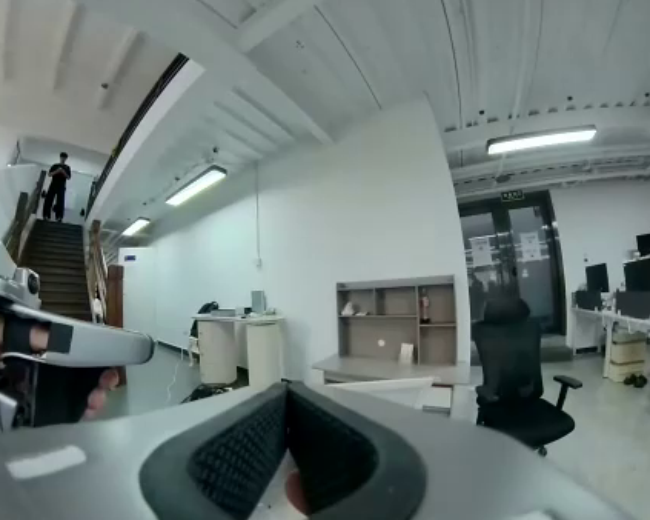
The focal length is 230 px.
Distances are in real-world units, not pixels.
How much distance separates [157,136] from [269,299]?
190.4cm

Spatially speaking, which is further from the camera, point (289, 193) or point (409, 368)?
point (289, 193)

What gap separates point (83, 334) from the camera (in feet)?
0.29

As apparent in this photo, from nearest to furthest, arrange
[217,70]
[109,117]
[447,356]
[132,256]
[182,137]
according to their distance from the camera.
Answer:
[217,70], [447,356], [182,137], [109,117], [132,256]

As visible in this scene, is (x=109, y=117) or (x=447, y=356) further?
(x=109, y=117)

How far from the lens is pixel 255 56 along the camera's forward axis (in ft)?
4.30

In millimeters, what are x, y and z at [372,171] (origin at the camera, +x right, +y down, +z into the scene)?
(423, -761, 1960)

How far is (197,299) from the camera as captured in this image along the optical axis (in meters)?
3.00

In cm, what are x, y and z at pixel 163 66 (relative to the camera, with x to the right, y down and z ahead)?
(-192.7, -250.7, 201.2)

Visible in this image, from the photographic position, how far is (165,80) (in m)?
1.89

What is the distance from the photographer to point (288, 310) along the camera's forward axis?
7.291 ft

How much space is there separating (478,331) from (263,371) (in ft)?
5.53

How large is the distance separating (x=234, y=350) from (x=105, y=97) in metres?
4.27

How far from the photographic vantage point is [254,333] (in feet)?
5.95

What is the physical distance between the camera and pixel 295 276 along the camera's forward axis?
2.22 meters

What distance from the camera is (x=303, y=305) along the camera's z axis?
2144 mm

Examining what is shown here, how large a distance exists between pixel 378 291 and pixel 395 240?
0.42 meters
